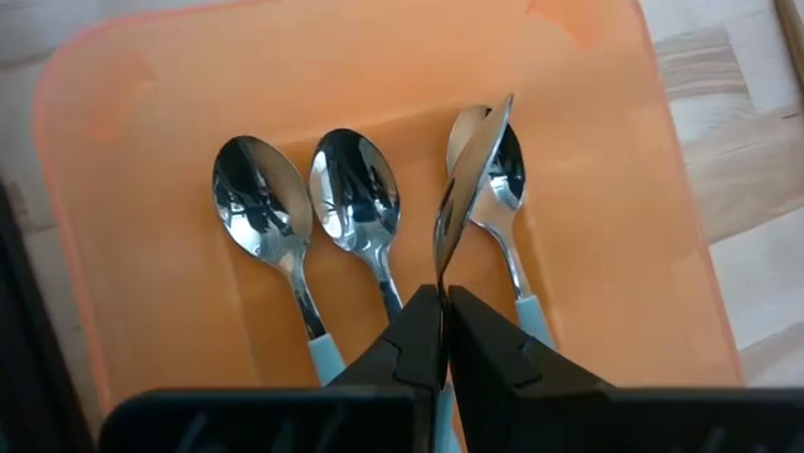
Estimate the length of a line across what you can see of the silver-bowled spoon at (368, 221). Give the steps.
Real size ≈ 2.4 cm
Edges: (333, 239), (398, 206)
Size in the image = √((398 - 333)² + (239 - 206)²) = 73 px
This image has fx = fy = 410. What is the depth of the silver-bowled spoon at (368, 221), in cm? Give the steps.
Depth = focal length × real size / size in the image = 410 × 2.4 / 73 = 13.5 cm
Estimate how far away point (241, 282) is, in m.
0.137
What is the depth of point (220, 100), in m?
0.140
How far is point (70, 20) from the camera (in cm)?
13.4
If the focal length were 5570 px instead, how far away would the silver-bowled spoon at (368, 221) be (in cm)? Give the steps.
Depth = focal length × real size / size in the image = 5570 × 2.4 / 73 = 183.1 cm
